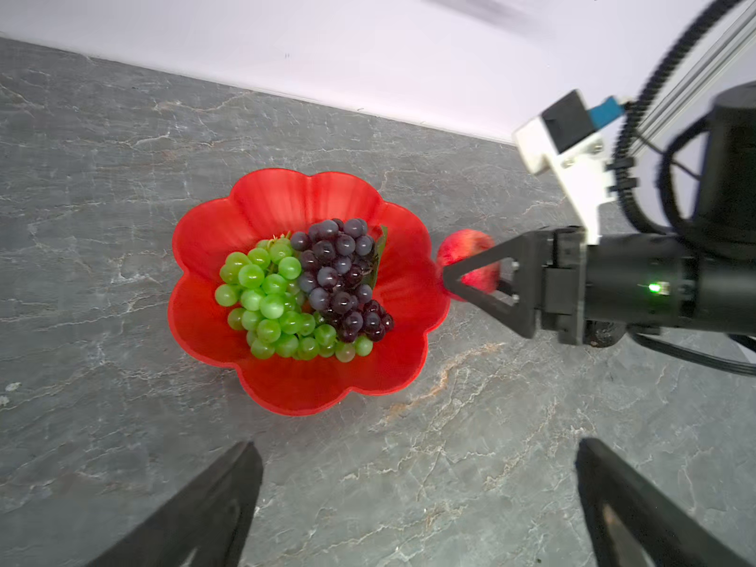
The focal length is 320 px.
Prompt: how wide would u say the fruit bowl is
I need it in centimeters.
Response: About 24.1 centimeters.

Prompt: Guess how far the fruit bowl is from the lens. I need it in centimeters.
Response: About 34.9 centimeters.

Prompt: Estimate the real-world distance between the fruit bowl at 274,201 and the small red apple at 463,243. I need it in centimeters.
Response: About 21.9 centimeters.

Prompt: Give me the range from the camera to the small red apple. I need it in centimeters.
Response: About 25.7 centimeters.

